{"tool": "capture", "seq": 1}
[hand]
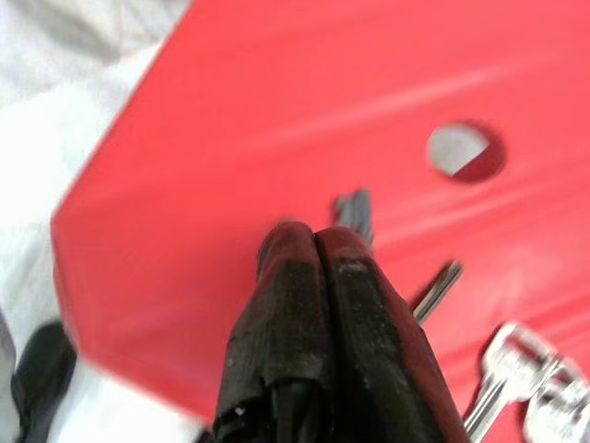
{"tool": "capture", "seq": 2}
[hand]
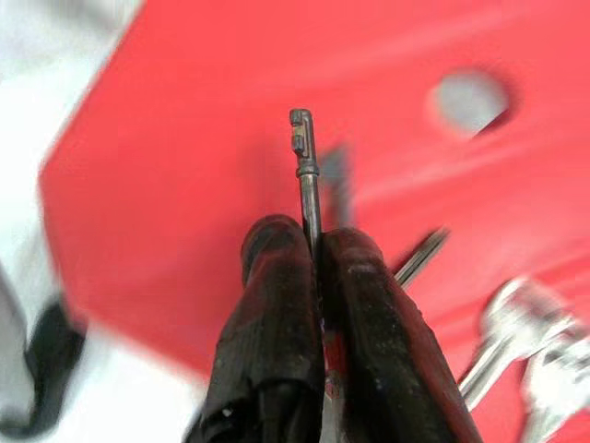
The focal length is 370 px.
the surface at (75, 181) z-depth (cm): 12
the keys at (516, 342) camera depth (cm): 11
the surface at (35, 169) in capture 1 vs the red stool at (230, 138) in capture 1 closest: red stool at (230, 138) in capture 1
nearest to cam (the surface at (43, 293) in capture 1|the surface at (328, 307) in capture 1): surface at (328, 307) in capture 1
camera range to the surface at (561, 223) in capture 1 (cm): 14
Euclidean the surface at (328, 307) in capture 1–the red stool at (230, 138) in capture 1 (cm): 9
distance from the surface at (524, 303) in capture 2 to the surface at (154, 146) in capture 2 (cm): 13
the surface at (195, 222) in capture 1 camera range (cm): 13
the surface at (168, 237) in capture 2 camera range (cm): 12
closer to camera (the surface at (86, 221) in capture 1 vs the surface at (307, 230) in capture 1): surface at (307, 230) in capture 1
